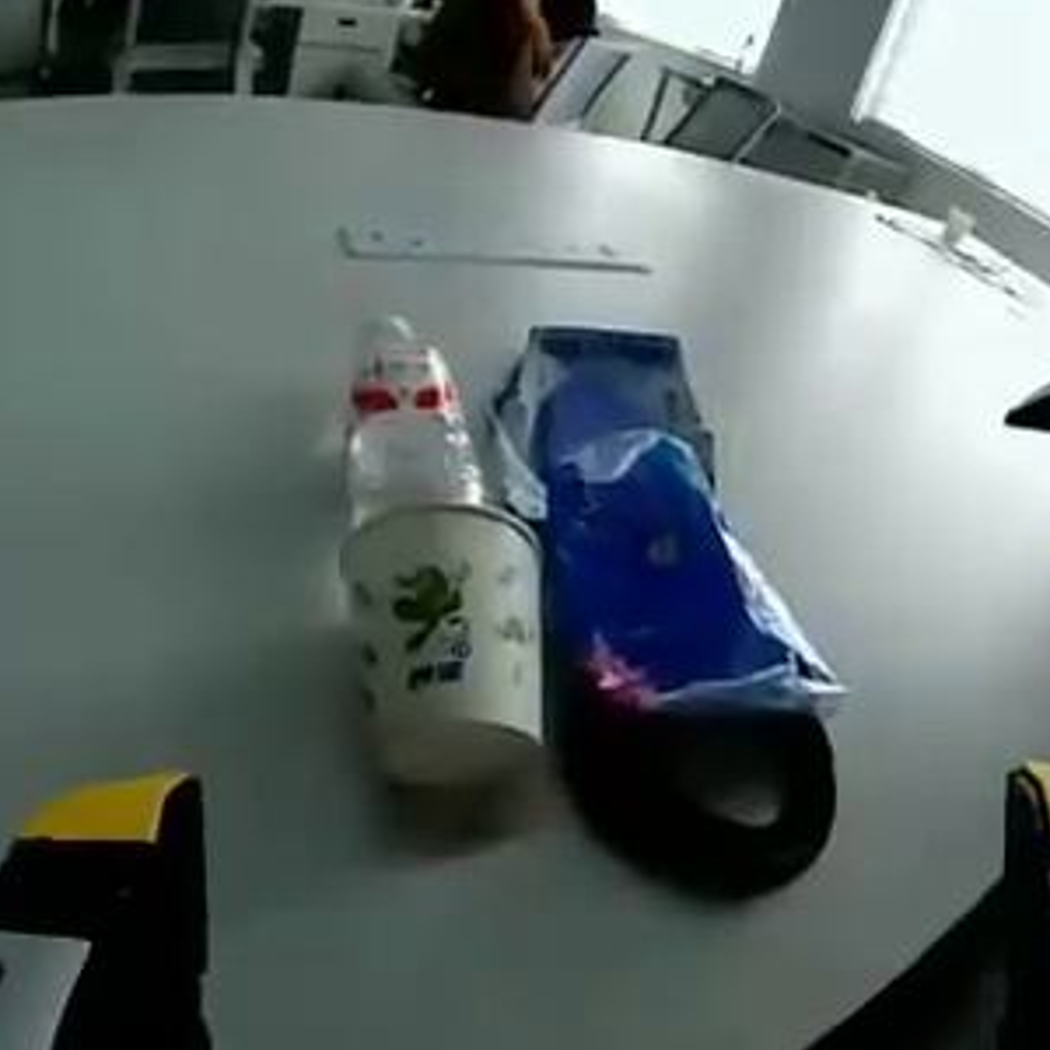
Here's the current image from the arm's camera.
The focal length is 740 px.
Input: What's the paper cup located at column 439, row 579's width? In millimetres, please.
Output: The estimated width of the paper cup located at column 439, row 579 is 59 millimetres.
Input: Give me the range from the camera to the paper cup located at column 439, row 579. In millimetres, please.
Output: The camera's distance to the paper cup located at column 439, row 579 comes out to 230 millimetres.
